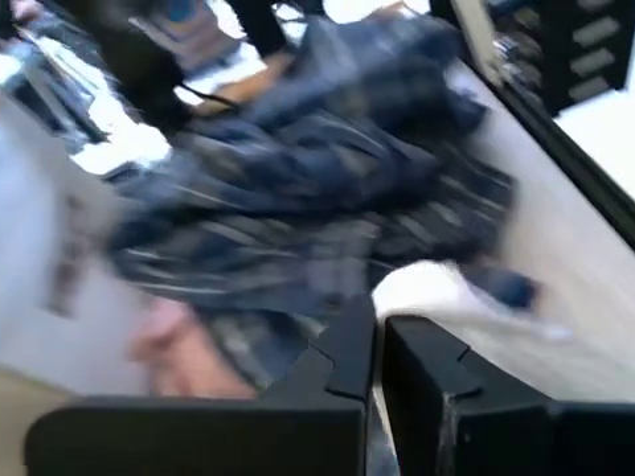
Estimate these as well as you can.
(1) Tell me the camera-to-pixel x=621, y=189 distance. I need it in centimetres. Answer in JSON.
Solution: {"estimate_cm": 31.0}
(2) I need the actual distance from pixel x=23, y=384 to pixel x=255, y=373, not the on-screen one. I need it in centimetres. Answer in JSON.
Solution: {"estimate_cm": 16.2}
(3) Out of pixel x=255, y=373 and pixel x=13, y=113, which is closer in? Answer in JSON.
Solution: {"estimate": "pixel x=255, y=373"}
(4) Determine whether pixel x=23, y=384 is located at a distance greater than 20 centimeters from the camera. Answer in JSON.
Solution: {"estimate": true}
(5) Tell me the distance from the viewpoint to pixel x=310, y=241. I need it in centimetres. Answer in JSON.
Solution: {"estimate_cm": 24.2}
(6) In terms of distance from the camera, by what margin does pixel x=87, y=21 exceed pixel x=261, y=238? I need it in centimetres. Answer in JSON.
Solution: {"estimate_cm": 21.1}
